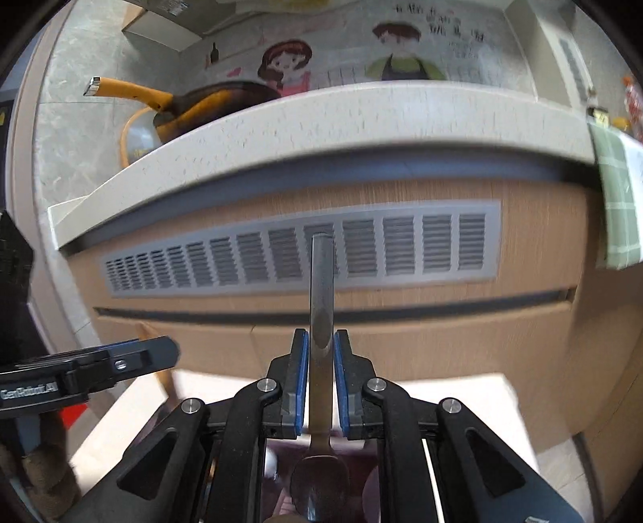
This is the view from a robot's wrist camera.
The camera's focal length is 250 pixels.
The metal spoon at pixel column 321, row 305 lies at a distance from the point at column 342, row 71 of about 0.82m.
Of the point at column 493, row 231 and the metal spoon at pixel column 321, row 305, nearest the camera position is the metal spoon at pixel column 321, row 305.
The depth of the point at column 342, row 71 is 0.60m.
From the look of it, the point at column 237, row 332 is 0.31m from the camera.
The point at column 327, row 308 is at a depth of 0.12m.
Ranking the point at column 279, row 153 and the point at column 487, row 386 by depth, the farther comes out as the point at column 487, row 386.
From where the picture was taken, the point at column 280, row 111 is about 0.18m away.
A string stretched from the point at column 237, row 332 to the point at column 280, row 111 would measure 0.26m.
